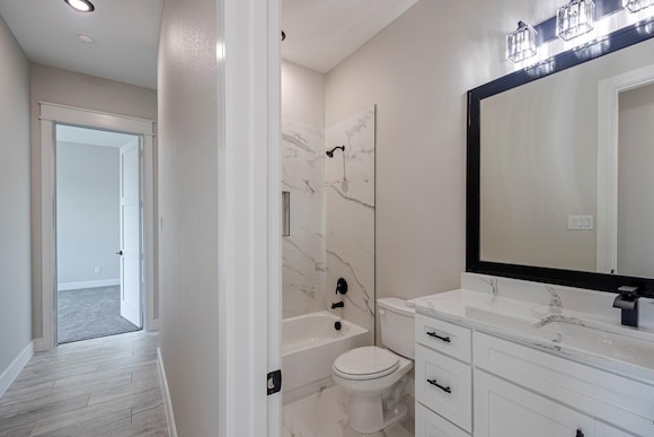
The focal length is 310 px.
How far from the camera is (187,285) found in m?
1.26

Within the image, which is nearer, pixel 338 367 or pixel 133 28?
pixel 338 367

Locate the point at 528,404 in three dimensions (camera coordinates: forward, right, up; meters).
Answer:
(1.08, 0.70, -0.65)

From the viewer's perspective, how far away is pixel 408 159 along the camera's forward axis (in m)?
2.22

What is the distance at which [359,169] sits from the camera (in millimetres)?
2673

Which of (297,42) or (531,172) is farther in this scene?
(297,42)

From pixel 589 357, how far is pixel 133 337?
385 centimetres

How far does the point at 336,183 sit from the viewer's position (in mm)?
2960

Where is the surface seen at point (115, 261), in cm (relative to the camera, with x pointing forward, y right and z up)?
(608, -410, -84)

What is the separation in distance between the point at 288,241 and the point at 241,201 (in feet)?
7.42

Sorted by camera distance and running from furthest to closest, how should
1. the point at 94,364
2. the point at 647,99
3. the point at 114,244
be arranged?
the point at 114,244
the point at 94,364
the point at 647,99

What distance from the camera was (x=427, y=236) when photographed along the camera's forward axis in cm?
207

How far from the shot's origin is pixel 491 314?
1.33m

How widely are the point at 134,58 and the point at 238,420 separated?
11.0 ft

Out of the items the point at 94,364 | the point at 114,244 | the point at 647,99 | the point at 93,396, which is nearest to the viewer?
the point at 647,99

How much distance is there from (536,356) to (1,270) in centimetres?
331

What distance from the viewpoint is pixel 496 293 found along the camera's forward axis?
1.64m

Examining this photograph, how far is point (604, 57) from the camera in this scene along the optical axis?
1.31 meters

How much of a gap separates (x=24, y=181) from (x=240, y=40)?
3258 mm

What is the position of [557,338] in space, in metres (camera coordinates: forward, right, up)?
(1.05, 0.78, -0.40)

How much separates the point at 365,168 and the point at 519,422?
1912 millimetres

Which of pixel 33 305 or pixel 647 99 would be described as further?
pixel 33 305

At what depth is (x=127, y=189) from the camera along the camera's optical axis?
3933 mm
